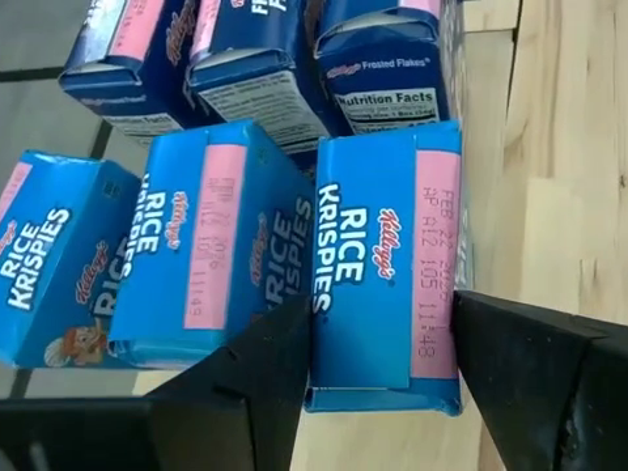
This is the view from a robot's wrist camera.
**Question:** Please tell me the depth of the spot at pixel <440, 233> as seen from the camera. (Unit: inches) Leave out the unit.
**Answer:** 3.9

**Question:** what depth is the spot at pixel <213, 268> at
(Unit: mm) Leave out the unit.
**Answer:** 107

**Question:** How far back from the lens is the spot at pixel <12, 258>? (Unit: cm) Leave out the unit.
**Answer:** 14.3

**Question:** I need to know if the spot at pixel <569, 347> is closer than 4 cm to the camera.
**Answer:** no

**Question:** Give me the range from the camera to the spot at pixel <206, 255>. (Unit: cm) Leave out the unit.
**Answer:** 10.8

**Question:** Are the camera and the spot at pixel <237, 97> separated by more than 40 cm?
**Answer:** no

